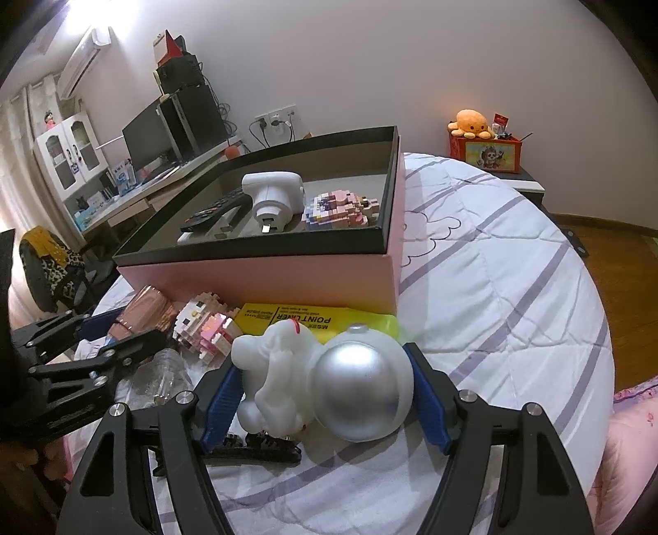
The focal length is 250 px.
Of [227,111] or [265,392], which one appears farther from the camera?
[227,111]

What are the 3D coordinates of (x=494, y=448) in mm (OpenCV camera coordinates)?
(70, 68, 69)

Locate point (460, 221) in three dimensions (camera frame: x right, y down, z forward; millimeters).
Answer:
(111, -50, 182)

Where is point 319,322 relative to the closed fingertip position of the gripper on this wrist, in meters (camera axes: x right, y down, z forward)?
(-0.003, -0.015, 0.003)

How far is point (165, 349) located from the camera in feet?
0.474

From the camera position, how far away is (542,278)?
11.9cm

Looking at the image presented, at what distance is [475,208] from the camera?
0.188 meters

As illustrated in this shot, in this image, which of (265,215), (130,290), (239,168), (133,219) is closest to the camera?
(265,215)

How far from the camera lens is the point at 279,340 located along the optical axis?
9.6 centimetres

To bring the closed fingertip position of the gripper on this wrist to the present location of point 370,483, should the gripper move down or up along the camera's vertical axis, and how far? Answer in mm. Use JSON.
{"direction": "down", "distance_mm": 43}

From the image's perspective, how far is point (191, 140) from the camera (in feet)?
3.076

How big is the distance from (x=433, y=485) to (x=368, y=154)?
313 mm

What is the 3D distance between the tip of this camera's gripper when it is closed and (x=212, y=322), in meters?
0.073

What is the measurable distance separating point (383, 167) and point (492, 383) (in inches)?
10.30

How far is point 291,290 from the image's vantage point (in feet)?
0.460

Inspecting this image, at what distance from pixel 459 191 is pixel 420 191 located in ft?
0.132

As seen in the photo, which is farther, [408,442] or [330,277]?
[330,277]

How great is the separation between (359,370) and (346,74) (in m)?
1.279

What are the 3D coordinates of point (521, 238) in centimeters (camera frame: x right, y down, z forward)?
(15.1, -3.3, 14.9)

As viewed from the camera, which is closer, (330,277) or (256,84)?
(330,277)

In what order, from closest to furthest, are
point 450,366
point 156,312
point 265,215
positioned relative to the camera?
1. point 450,366
2. point 156,312
3. point 265,215

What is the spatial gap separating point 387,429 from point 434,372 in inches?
1.08

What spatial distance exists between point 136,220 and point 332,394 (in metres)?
2.560

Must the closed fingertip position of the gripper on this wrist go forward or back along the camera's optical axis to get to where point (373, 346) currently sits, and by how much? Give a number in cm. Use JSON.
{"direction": "back", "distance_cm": 4.1}

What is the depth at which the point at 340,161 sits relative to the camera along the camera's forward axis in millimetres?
292

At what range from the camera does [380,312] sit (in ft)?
0.434

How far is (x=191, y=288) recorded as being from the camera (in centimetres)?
17.5
